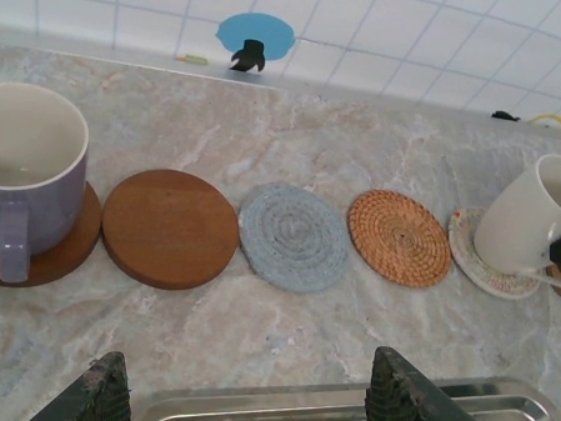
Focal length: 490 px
Euclidean the surface at <304, 369>–the pale woven coaster at <469, 257>: 21.6 centimetres
the pale woven coaster at <469, 257> distance from lens: 48.6 centimetres
closest to lens, the surface at <116, 374> or the surface at <68, 335>: The surface at <116, 374>
camera range to the surface at <13, 399>: 28.5 centimetres
more distant of the surface at <499, 133> / the surface at <216, 93>: The surface at <499, 133>
the surface at <304, 369> distance from viewpoint: 36.6 centimetres
the surface at <13, 399> ↔ the surface at <68, 335> distance: 5.0 centimetres
